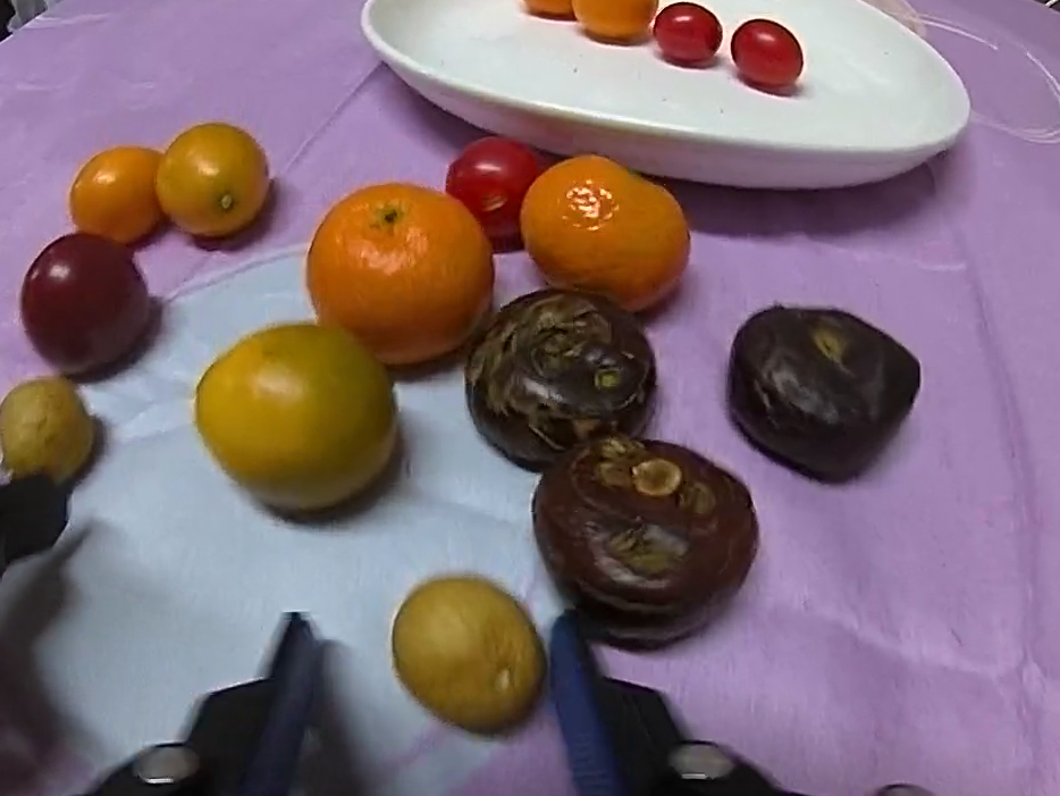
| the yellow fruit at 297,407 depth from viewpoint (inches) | 5 |
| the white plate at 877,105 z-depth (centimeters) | 22 |
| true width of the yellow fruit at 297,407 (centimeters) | 4 |
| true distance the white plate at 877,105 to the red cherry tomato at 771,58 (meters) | 0.05 |
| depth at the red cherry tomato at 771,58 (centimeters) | 22 |
